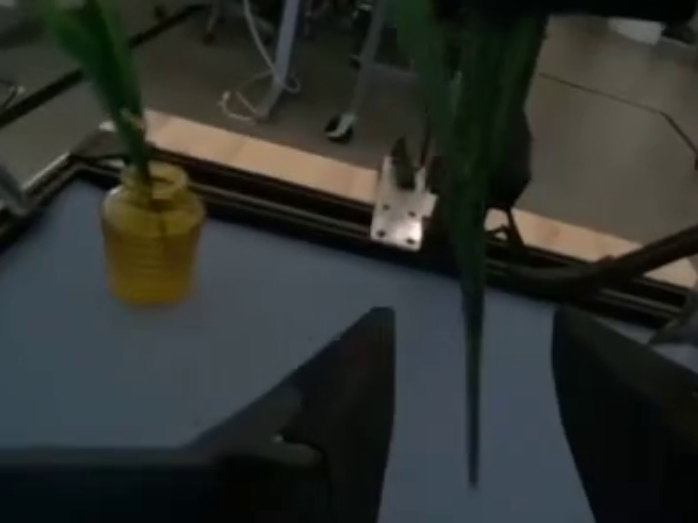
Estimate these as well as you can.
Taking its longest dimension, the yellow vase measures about 110mm.
